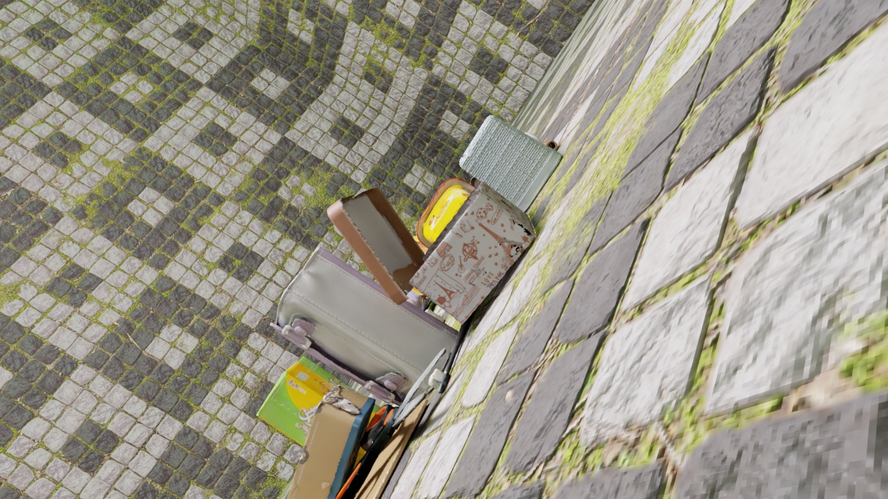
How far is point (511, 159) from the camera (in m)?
1.006
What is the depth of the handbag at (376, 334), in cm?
76.1
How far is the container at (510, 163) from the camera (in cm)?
86.8
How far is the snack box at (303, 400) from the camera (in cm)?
91.8
